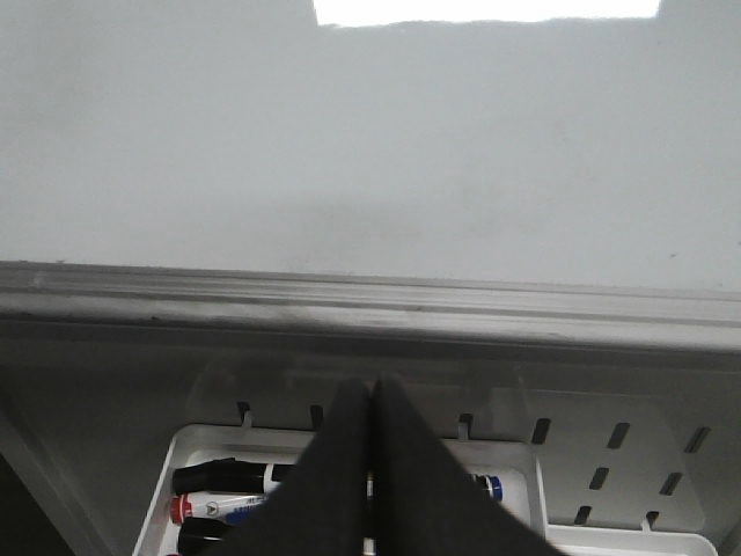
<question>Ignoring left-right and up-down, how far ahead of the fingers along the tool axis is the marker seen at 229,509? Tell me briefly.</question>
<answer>I'd say 13.3 cm.</answer>
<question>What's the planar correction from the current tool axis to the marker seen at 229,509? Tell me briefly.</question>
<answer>Shift 7.3 cm left and 14.9 cm down.</answer>
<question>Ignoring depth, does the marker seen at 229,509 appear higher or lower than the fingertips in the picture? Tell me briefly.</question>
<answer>The marker seen at 229,509 is lower in the picture.</answer>
